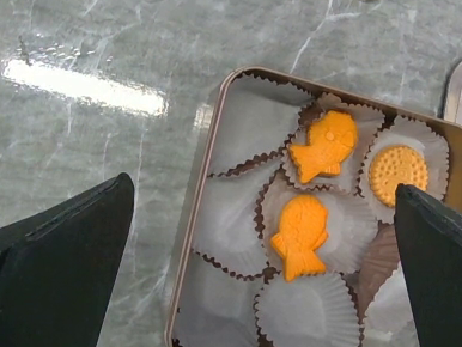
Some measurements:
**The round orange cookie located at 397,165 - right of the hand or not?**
yes

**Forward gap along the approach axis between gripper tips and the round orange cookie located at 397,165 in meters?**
0.130 meters

